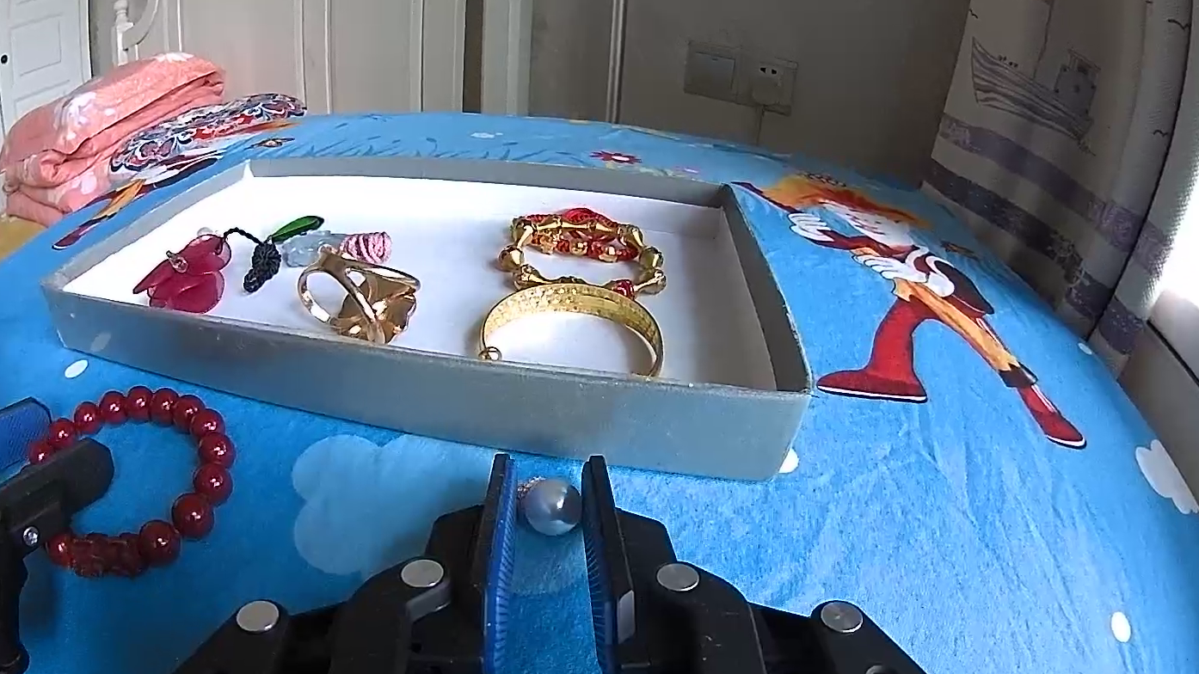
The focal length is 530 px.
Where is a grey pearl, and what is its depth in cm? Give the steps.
Location: (550, 505)
Edges: (549, 478), (549, 536)
Size in the image = 536 - 478 = 58 px
Physical size ≈ 1.4 cm
Depth = focal length · physical size / size in the image = 530 · 1.4 / 58 = 12.8 cm
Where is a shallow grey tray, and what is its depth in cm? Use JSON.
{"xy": [554, 412], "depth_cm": 13.2}
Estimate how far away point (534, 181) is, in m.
0.274
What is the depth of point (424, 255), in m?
0.236
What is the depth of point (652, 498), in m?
0.133
